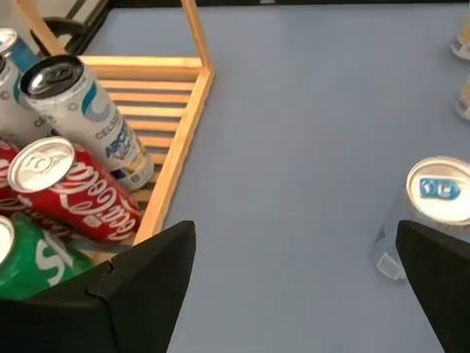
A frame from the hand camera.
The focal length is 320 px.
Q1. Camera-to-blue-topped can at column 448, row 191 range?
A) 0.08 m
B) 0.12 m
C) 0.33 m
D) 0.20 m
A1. D

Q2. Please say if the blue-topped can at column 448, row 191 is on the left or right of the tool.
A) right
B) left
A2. A

